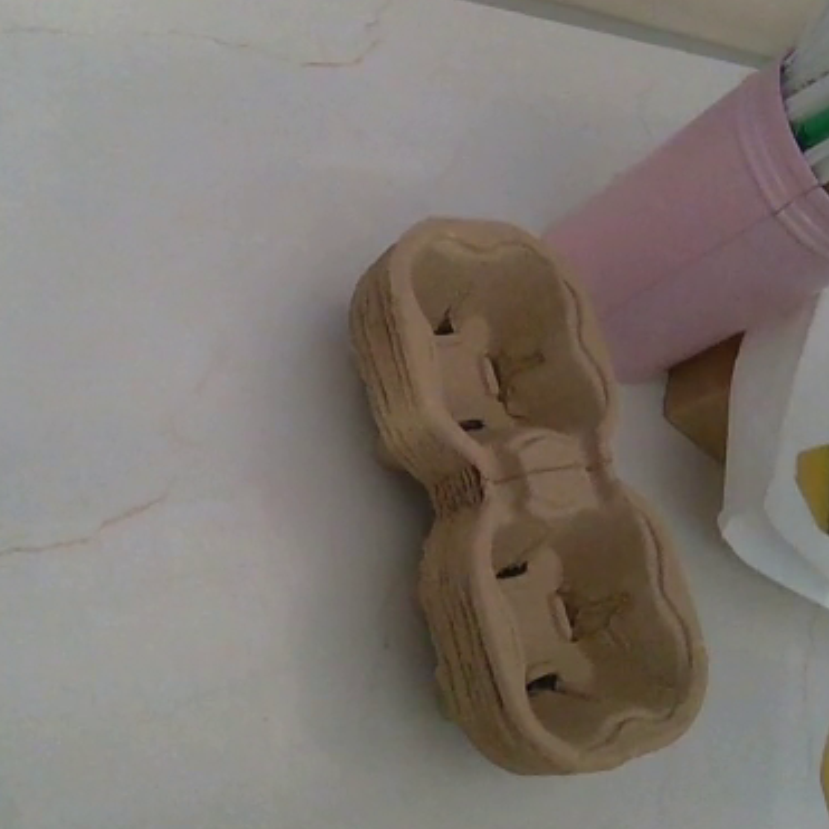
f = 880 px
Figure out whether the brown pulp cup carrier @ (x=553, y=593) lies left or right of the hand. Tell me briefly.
Looks like right.
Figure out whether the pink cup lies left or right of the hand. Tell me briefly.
Looks like right.
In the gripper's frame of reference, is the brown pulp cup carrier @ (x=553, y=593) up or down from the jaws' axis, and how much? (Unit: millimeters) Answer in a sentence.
It's 155 millimeters down.
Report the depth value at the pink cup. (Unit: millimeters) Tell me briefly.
398 millimeters from the camera.
